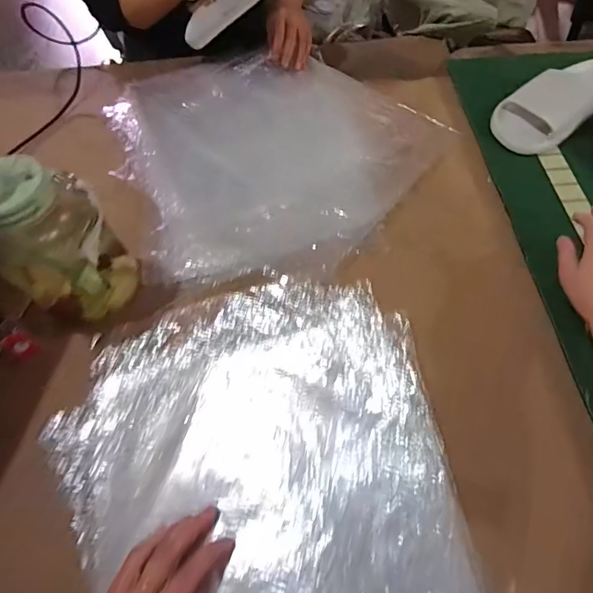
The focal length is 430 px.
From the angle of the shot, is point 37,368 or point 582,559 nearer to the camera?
point 582,559

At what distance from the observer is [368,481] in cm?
43.8

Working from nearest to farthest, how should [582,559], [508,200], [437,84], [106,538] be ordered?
[582,559], [106,538], [508,200], [437,84]

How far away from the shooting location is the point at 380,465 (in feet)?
1.446

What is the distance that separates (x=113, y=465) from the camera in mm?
467

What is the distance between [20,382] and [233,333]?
227mm

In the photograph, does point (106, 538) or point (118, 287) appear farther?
point (118, 287)

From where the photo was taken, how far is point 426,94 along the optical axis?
2.289ft

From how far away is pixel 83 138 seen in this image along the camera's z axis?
75.9 centimetres

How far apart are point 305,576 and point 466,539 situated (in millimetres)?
143

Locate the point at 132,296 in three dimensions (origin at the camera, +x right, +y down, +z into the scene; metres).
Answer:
(-0.190, -0.007, 0.563)

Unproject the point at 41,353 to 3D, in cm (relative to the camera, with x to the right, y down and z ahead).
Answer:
(-27.3, 5.4, 54.2)

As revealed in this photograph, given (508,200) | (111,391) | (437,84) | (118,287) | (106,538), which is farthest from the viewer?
(437,84)

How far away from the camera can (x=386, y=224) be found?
581 mm

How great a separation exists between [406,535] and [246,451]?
16.7 cm

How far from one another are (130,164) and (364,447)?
52.6cm

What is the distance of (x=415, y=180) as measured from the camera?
0.610m

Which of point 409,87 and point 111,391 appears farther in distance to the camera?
point 409,87

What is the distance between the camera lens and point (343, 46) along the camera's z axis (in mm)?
810

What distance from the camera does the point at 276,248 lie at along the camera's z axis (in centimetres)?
55.8

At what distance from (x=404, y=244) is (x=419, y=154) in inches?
6.79

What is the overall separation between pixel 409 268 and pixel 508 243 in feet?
0.467

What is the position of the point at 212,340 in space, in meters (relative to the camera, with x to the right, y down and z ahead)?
(-0.089, 0.044, 0.524)
